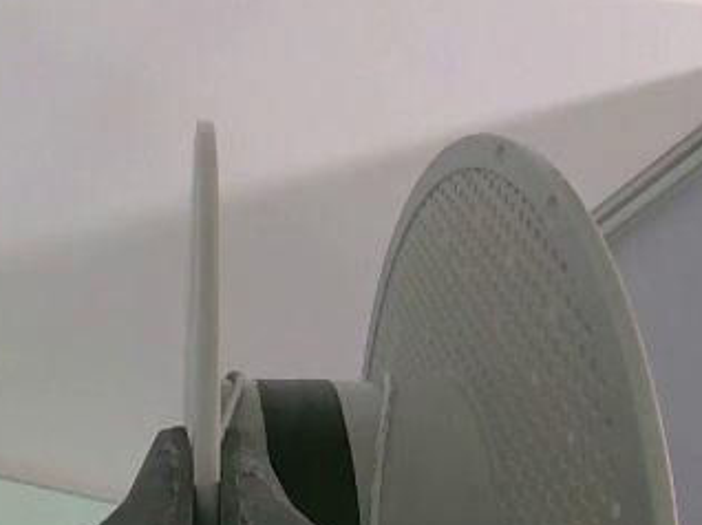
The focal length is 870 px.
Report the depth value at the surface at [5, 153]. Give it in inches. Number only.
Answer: 24.4
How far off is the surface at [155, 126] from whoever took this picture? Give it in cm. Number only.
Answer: 66.8
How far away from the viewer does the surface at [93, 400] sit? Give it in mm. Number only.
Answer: 862
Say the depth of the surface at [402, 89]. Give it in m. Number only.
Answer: 0.764
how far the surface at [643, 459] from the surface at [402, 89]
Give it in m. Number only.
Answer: 0.656
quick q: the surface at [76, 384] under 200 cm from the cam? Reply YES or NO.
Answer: YES
